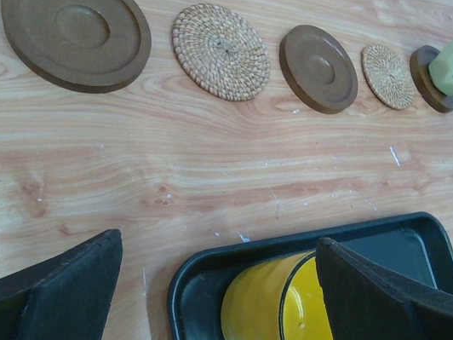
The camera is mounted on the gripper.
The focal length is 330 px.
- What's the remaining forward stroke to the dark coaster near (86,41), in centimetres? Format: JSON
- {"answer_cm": 18.1}
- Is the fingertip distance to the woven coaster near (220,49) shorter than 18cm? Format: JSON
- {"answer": false}
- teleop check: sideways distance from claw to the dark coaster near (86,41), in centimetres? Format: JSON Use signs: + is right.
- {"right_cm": -10.9}
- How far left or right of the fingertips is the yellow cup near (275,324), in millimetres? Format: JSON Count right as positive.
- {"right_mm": 33}
